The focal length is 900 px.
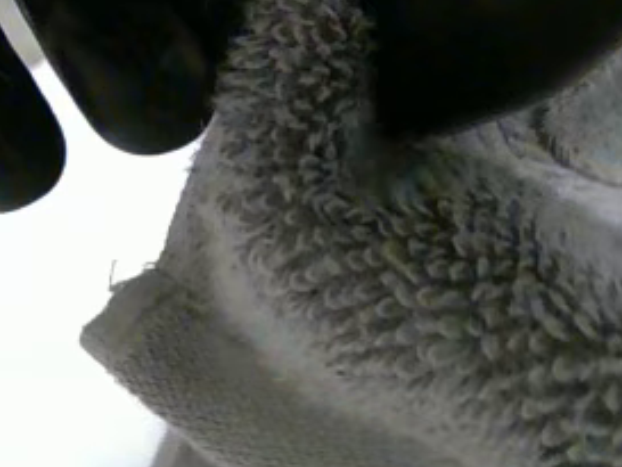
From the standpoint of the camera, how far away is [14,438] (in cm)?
32.4

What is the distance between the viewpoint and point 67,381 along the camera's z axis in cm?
33.8

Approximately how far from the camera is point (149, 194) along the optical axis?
0.43 m

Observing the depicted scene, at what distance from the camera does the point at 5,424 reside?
0.33 m

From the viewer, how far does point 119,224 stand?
1.363 ft
